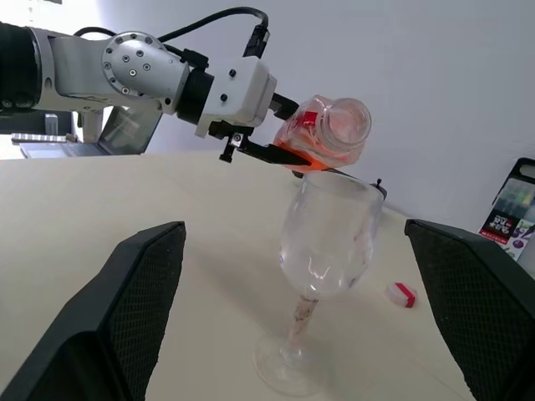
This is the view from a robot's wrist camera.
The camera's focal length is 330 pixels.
### How far should the jaws open to grab the cap? (Unit: centimeters)
3.8 cm

### Guess how far the cap is from the lens. (Unit: centimeters)
40.5 cm

